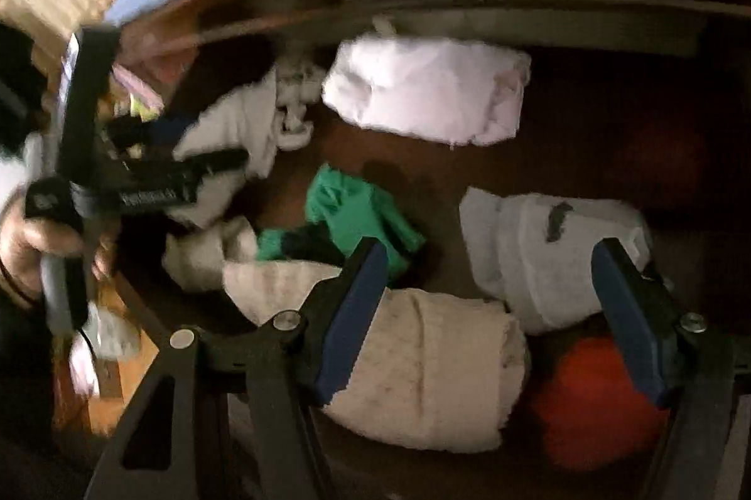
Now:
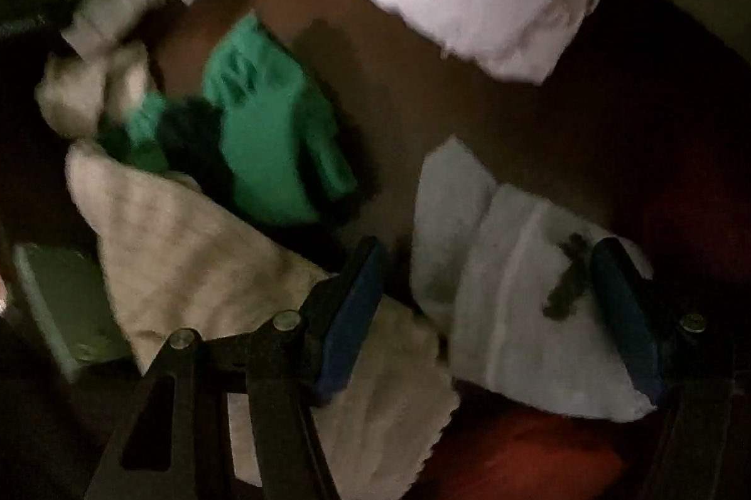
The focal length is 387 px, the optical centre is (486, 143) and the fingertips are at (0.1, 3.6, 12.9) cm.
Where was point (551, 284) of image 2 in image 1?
[546, 224]
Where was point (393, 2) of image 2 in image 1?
[408, 129]
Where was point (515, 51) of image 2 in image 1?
[490, 124]
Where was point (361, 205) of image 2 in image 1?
[441, 261]
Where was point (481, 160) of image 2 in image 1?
[491, 191]
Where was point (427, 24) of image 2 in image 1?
[434, 133]
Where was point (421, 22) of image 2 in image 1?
[430, 134]
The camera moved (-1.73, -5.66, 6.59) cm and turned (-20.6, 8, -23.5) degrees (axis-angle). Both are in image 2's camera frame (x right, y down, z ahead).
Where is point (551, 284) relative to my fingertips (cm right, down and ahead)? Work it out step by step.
In image 1: (546, 224)
Lens distortion: small
With the camera's turn undone = (546, 224) rotated by (20.6, -8, 23.5) degrees = (484, 93)
Disparity in y = 93 − 284 = -191 px
Pixels from centre = 93 − 143 = -50 px
Depth = (focal length × move down − pixels from centre × move ahead) / disparity = (387 × (-5.66) − (-50) × 6.59) / (-191) = (-2190.42 − (-329.5)) / (-191) = -1860.92 / (-191) = 9.7 cm
Right of the camera ≈ 1.7 cm
Down from the camera ≈ 3.8 cm
Offset = (right, down, depth) − fingertips = (1.7, 3.8, 9.7) − (0.1, 3.6, 12.9) = (1.6, 0.2, -3.2) cm
Would closing now pinch that exact spot? maybe
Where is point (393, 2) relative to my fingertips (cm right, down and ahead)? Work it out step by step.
In image 1: (408, 129)
Lens distortion: too large to triangulate
Depth ≈ 14.0 cm
Right of the camera ≈ -3.6 cm
Down from the camera ≈ -5.5 cm
Offset = (right, down, depth) − fingertips = (-3.6, -5.5, 14.0) − (0.1, 3.6, 12.9) = (-3.7, -9.1, 1.1) cm
Would closing now pinch that exact spot? no
